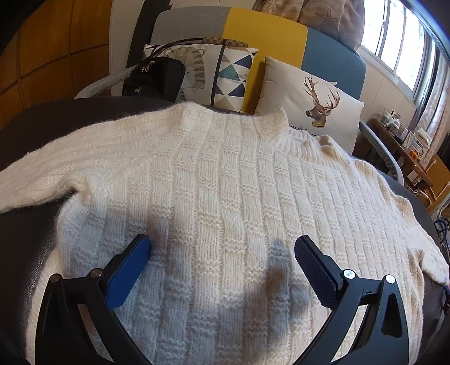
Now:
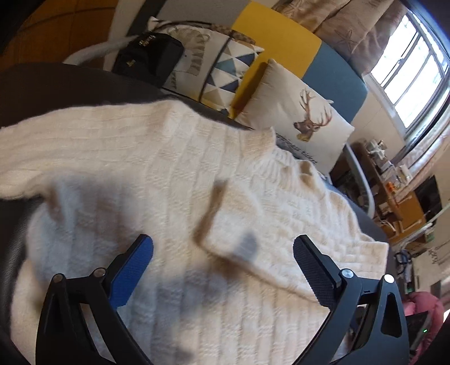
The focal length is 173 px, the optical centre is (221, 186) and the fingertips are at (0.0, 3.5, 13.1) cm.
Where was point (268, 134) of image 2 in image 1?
[279, 114]
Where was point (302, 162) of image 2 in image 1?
[320, 137]
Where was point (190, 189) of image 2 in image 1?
[216, 168]
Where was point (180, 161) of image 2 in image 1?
[203, 148]
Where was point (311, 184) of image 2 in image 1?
[333, 153]
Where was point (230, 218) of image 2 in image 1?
[259, 188]
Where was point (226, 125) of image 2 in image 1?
[239, 115]
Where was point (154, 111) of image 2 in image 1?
[171, 114]
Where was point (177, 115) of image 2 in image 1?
[192, 112]
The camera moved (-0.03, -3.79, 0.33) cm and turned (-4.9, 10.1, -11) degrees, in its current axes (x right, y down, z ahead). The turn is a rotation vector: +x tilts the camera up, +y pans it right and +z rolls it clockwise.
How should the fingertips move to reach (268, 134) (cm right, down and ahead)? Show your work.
Same point in image 1: (279, 114)
Lens distortion: too large to triangulate
Estimated depth ≈ 22.7 cm
Right of the camera ≈ 6.5 cm
Down from the camera ≈ -7.4 cm
From the fingertips = (right, down, depth) − fingertips = (6.5, -7.4, 22.7) − (0.0, 3.5, 13.1) = (6.5, -10.9, 9.6) cm
Between the fingers? no
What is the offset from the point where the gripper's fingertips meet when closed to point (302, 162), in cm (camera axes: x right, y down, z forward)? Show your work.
Same point in image 1: (320, 137)
Lens distortion: too large to triangulate
Estimated depth ≈ 27.8 cm
Right of the camera ≈ 14.2 cm
Down from the camera ≈ -4.4 cm
From the fingertips = (right, down, depth) − fingertips = (14.2, -4.4, 27.8) − (0.0, 3.5, 13.1) = (14.2, -7.9, 14.7) cm
Between the fingers? no
